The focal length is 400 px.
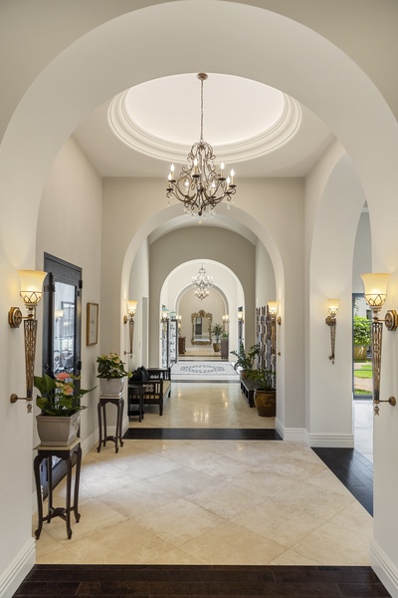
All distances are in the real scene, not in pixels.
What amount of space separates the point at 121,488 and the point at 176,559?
1492 millimetres

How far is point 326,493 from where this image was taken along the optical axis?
4.34m

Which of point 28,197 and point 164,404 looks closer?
point 28,197

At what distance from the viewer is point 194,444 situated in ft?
19.9

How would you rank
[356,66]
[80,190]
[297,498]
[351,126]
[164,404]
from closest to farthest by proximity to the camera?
[356,66], [351,126], [297,498], [80,190], [164,404]

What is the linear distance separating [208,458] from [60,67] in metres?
4.73

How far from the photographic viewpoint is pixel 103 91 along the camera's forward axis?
3221 millimetres

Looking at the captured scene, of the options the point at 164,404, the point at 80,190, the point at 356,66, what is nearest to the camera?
the point at 356,66

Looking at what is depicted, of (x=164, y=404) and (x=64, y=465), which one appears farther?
(x=164, y=404)

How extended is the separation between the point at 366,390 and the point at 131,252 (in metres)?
7.02

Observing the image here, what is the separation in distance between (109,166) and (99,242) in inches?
46.3

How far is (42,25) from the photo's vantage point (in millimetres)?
2604

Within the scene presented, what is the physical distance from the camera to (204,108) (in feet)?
17.1

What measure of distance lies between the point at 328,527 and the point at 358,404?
20.4 feet

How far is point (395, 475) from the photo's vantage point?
2.72 m

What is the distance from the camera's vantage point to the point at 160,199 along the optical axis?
645 cm

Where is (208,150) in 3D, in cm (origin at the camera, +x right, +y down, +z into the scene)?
(12, -184, 497)

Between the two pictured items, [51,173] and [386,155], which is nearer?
[386,155]

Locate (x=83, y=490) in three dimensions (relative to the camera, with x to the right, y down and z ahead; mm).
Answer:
(-1270, 2098, 4363)

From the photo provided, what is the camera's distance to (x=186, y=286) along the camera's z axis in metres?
19.8

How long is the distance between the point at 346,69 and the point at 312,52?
0.26m

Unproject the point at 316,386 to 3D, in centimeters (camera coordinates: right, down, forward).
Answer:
(176, 130, 595)

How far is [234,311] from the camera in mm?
18391
